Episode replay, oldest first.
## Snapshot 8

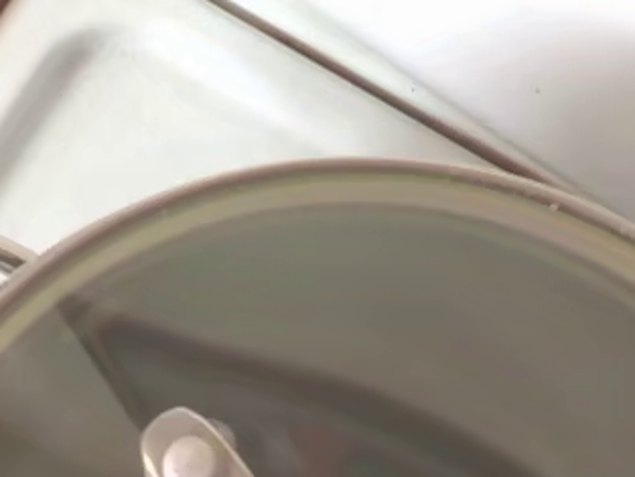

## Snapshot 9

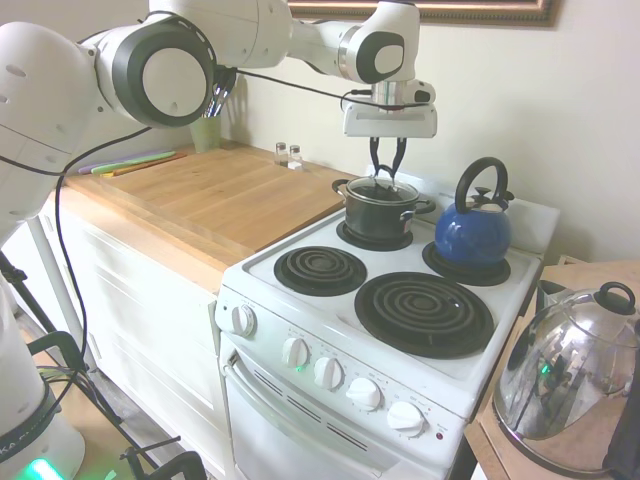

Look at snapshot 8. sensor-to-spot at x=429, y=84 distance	26.5 centimeters.
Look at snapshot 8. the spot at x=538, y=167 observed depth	26.9 centimeters.
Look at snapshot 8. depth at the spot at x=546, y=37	24.1 centimeters.
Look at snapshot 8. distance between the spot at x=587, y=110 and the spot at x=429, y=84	3.4 centimeters.
